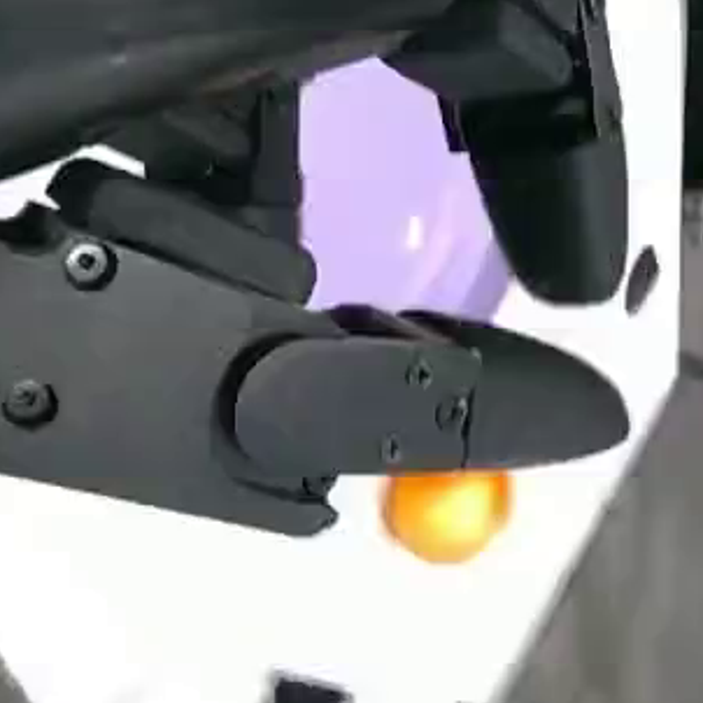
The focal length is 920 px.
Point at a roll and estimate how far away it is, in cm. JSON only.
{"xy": [450, 510], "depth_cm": 45.2}
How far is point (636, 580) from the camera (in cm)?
345.9
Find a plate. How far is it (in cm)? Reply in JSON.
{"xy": [394, 194], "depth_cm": 39.9}
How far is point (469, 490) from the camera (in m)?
0.455
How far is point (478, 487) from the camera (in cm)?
45.8
